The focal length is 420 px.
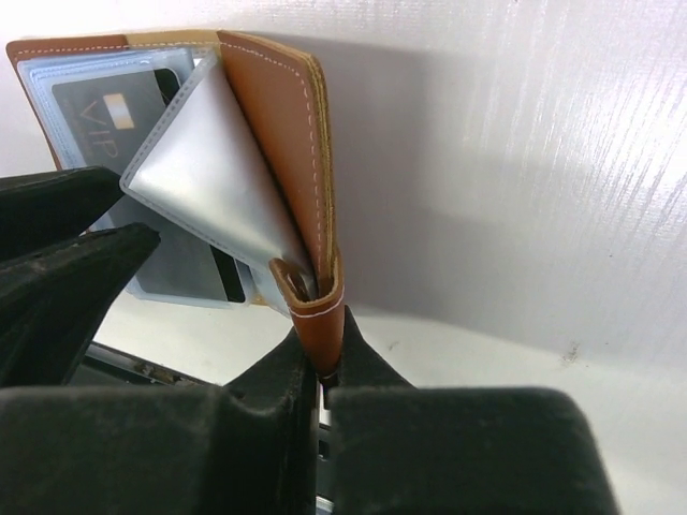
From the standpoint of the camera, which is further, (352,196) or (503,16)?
(352,196)

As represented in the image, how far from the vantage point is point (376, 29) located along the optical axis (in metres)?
0.11

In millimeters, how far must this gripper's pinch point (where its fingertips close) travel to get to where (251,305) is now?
50

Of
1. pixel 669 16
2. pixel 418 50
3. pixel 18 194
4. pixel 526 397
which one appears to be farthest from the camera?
pixel 18 194

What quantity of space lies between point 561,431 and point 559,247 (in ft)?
0.33

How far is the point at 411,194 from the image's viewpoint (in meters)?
0.13

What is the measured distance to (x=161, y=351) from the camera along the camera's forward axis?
0.23 meters

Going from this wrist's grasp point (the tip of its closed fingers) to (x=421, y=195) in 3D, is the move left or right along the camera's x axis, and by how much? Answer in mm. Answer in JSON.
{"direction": "right", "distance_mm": 29}

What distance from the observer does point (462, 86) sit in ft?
0.35

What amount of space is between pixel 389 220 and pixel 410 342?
0.05 metres

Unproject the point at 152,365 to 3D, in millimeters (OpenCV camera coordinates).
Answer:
(-114, 62, 246)

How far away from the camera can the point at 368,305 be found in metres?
0.16

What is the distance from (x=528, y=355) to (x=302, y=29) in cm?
12.6

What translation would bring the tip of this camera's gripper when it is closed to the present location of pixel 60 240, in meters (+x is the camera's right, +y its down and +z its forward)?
(-0.097, -0.027, 0.002)

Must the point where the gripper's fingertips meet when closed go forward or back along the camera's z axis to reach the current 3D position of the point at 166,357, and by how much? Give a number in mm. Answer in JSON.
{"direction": "forward", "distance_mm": 87}

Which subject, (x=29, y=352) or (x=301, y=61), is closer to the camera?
(x=301, y=61)

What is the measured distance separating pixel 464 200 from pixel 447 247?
0.02 m

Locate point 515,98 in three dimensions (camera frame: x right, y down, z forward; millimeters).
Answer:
(42, -40, 104)

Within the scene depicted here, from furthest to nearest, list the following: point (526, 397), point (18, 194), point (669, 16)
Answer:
point (18, 194)
point (669, 16)
point (526, 397)

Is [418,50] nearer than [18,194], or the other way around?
[418,50]

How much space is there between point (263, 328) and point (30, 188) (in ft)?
0.33

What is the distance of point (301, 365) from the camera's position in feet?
0.30

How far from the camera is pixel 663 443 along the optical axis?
0.14 metres

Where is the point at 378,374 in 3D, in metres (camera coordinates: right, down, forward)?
(0.006, 0.023, 0.085)

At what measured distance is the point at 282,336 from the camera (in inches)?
7.39

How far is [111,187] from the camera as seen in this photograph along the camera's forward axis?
15.0 cm

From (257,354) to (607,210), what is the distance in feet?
0.51
